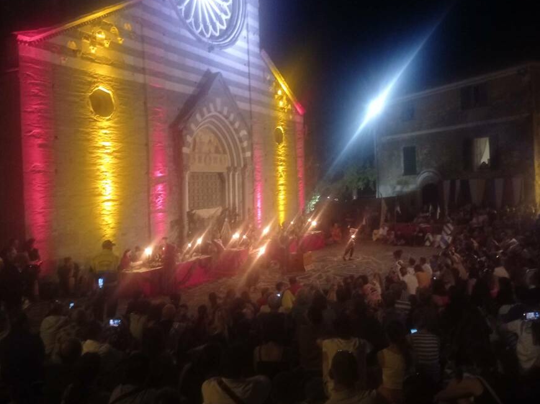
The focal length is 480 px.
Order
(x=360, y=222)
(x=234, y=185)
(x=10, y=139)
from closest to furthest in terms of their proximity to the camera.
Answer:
(x=10, y=139) → (x=234, y=185) → (x=360, y=222)

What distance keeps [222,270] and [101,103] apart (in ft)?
21.9

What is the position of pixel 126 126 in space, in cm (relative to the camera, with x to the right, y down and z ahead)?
(-462, -243, 1573)

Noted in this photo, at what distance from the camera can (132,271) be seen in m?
13.7

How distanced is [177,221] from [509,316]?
1320 cm

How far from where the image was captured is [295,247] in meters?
17.6

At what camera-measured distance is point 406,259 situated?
18.0 meters

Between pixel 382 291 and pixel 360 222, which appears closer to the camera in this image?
pixel 382 291

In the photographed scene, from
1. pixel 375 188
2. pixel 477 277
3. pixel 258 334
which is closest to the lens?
pixel 258 334

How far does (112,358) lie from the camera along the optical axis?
5.45m

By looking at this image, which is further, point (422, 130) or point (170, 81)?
point (422, 130)

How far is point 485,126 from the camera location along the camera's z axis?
91.6 ft

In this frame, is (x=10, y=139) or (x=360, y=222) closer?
(x=10, y=139)

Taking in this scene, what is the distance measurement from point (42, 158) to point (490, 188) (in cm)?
2371

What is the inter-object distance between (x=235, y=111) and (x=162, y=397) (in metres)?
17.7

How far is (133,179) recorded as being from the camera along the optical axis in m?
16.0

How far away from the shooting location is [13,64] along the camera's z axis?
12649 mm

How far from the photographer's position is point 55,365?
5422mm

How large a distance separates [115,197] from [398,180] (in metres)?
23.1

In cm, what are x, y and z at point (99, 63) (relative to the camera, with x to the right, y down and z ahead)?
(-520, -422, 1485)

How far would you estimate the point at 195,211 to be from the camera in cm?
1899

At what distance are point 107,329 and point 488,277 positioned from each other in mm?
6067

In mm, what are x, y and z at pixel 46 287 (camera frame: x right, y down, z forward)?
(-5096, 1948, 11294)
